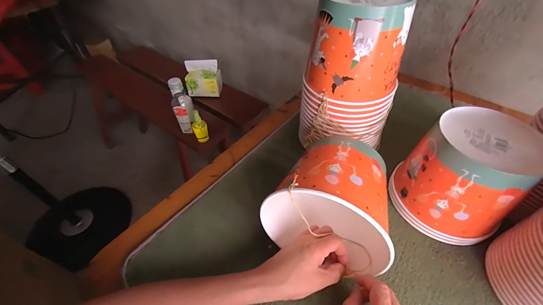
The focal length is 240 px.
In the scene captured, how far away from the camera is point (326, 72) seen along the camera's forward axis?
0.374 meters

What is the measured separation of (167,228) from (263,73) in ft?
2.629

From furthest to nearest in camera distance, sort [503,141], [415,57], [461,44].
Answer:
[415,57] > [461,44] > [503,141]

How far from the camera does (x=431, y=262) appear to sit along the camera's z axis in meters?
0.355

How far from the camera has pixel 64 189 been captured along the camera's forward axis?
3.979 feet

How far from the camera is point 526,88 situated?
0.571m

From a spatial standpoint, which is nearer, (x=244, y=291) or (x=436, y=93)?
(x=244, y=291)

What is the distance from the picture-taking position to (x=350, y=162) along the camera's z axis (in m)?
0.306

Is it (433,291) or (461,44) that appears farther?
(461,44)

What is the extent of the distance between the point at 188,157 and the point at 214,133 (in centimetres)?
14.5

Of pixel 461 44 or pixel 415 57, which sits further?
pixel 415 57

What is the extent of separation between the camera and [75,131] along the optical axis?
1.250 m

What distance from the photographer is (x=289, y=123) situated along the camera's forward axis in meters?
0.566

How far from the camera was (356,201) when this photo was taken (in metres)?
0.259

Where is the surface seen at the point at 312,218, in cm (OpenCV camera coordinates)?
(6.3, 10.3, 37.5)

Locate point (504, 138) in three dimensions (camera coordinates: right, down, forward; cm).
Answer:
(31.6, -1.9, 32.7)

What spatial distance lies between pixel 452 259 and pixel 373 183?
0.650ft

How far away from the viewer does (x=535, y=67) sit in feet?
1.785

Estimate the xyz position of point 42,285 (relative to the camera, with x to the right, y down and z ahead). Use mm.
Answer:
(-751, 438, 794)

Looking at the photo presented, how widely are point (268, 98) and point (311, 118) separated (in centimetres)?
67.7

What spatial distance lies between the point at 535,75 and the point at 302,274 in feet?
2.297

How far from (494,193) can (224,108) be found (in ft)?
2.840

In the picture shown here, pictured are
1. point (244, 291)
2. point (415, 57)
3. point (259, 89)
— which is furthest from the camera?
point (259, 89)
